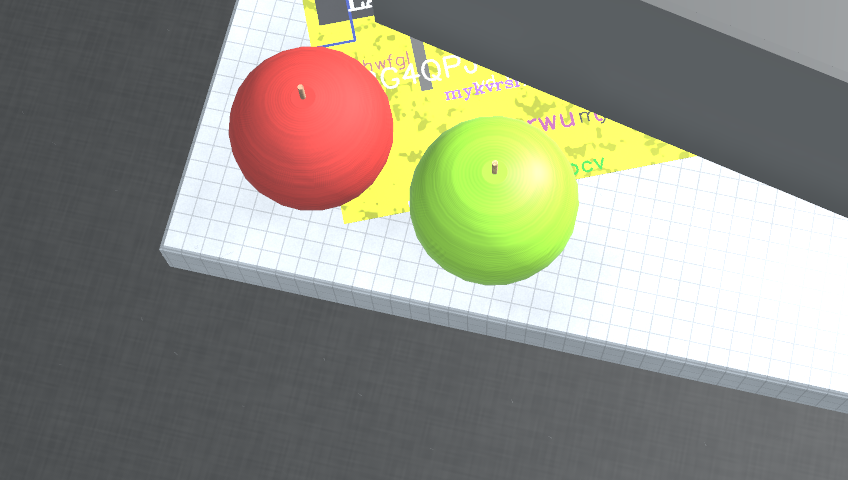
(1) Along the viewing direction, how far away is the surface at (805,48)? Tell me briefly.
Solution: I'd estimate 69.7 cm.
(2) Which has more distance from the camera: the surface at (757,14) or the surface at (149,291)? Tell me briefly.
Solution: The surface at (149,291) is further away.
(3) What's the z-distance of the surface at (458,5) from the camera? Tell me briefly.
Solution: Depth: 65.5 cm.
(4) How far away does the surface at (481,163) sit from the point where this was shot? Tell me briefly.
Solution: That's 61.1 cm.
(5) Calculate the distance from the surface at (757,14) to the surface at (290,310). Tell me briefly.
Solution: 89.1 cm
